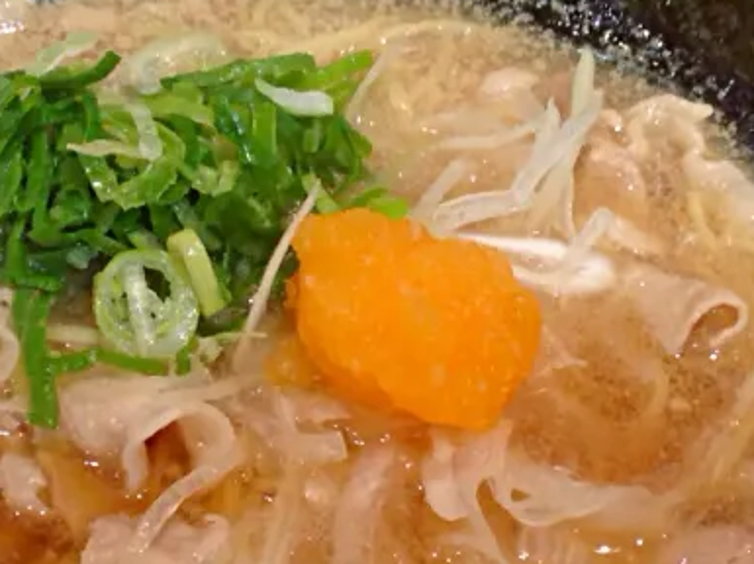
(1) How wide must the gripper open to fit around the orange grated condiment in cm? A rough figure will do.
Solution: 3cm.
